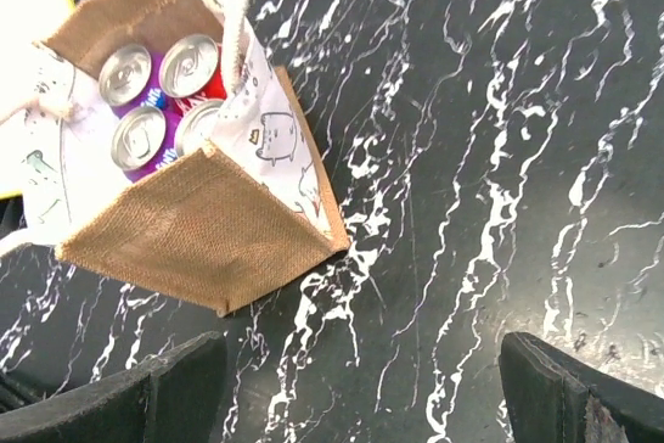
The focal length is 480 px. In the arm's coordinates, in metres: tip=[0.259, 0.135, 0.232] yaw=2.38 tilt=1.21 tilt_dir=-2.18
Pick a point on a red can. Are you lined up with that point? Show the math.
Red can: pixel (190, 77)
Spot straight below the gripper: (479, 394)
Error right in the image ≈ -0.181 m
Error up in the image ≈ 0.227 m
Image right, in the arm's axes = (cos(yaw), sin(yaw)) = (cos(2.38), sin(2.38)) = (-0.724, 0.690)
Image up, in the arm's axes = (-sin(yaw), cos(yaw)) = (-0.690, -0.724)
Move = error right * image right + error up * image up = -0.181 * (-0.724, 0.690) + 0.227 * (-0.690, -0.724) = (-0.026, -0.289) m
New position = tip + move = (0.259, 0.135) + (-0.026, -0.289) = (0.233, -0.154) m
Distance to move = sqrt((-0.026)^2 + (-0.289)^2) = 0.290 m
Lined up (within 0.02 m)? 0.290 >= 0.02, so no
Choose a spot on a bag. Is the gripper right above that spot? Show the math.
Bag: pixel (231, 220)
Spot straight below the gripper: (479, 394)
Error right in the image ≈ -0.148 m
Error up in the image ≈ 0.115 m
Image right, in the arm's axes = (cos(yaw), sin(yaw)) = (cos(2.38), sin(2.38)) = (-0.724, 0.690)
Image up, in the arm's axes = (-sin(yaw), cos(yaw)) = (-0.690, -0.724)
Move = error right * image right + error up * image up = -0.148 * (-0.724, 0.690) + 0.115 * (-0.690, -0.724) = (0.028, -0.185) m
New position = tip + move = (0.259, 0.135) + (0.028, -0.185) = (0.287, -0.050) m
Distance to move = sqrt(0.028^2 + (-0.185)^2) = 0.187 m
Lined up (within 0.02 m)? 0.187 >= 0.02, so no
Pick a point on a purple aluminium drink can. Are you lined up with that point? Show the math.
Purple aluminium drink can: pixel (144, 135)
Spot straight below the gripper: (479, 394)
Error right in the image ≈ -0.220 m
Error up in the image ≈ 0.187 m
Image right, in the arm's axes = (cos(yaw), sin(yaw)) = (cos(2.38), sin(2.38)) = (-0.724, 0.690)
Image up, in the arm's axes = (-sin(yaw), cos(yaw)) = (-0.690, -0.724)
Move = error right * image right + error up * image up = -0.220 * (-0.724, 0.690) + 0.187 * (-0.690, -0.724) = (0.030, -0.287) m
New position = tip + move = (0.259, 0.135) + (0.030, -0.287) = (0.289, -0.152) m
Distance to move = sqrt(0.030^2 + (-0.287)^2) = 0.289 m
Lined up (within 0.02 m)? 0.289 >= 0.02, so no
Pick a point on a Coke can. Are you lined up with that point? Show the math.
Coke can: pixel (190, 125)
Spot straight below the gripper: (479, 394)
Error right in the image ≈ -0.173 m
Error up in the image ≈ 0.181 m
Image right, in the arm's axes = (cos(yaw), sin(yaw)) = (cos(2.38), sin(2.38)) = (-0.724, 0.690)
Image up, in the arm's axes = (-sin(yaw), cos(yaw)) = (-0.690, -0.724)
Move = error right * image right + error up * image up = -0.173 * (-0.724, 0.690) + 0.181 * (-0.690, -0.724) = (0.000, -0.250) m
New position = tip + move = (0.259, 0.135) + (0.000, -0.250) = (0.259, -0.115) m
Distance to move = sqrt(0.000^2 + (-0.250)^2) = 0.250 m
Lined up (within 0.02 m)? 0.250 >= 0.02, so no
